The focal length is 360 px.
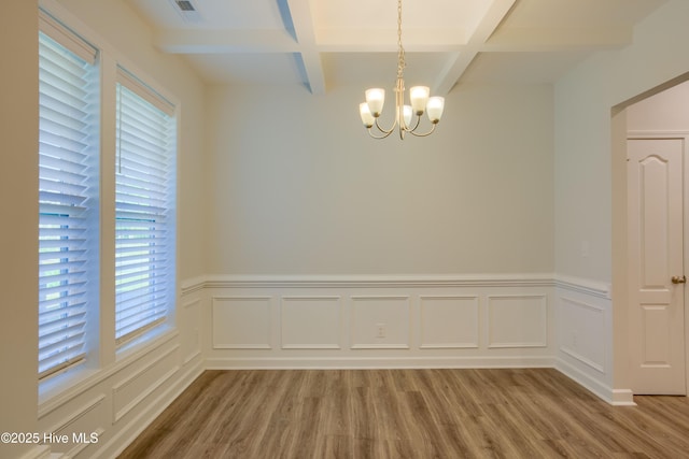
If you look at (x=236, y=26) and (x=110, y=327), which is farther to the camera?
(x=236, y=26)

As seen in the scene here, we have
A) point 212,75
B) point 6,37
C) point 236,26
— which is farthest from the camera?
point 212,75

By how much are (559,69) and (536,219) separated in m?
1.49

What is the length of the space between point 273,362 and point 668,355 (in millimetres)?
3627

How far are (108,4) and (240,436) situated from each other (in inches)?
117

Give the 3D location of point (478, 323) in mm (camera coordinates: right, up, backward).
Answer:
(1416, -990, -3777)

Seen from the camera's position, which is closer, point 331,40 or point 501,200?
point 331,40

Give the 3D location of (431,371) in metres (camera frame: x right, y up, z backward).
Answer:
(0.89, -1.46, -3.66)

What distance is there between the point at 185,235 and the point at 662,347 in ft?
14.4

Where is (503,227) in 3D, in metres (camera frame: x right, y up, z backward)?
(1.68, 0.02, -3.79)

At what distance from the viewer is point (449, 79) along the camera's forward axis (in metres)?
3.39

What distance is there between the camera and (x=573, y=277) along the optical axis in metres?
3.49

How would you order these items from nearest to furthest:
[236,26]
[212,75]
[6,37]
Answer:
1. [6,37]
2. [236,26]
3. [212,75]

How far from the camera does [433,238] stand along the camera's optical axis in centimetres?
378

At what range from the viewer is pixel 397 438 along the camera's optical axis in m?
2.49

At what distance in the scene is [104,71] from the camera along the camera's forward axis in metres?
2.17

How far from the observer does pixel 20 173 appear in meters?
1.27

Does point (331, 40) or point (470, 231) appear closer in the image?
point (331, 40)

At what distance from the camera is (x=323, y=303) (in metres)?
3.78

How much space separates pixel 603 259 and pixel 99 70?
4.00 m

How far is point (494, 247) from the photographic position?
378 centimetres

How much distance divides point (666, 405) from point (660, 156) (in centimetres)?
213

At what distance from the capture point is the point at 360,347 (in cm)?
376
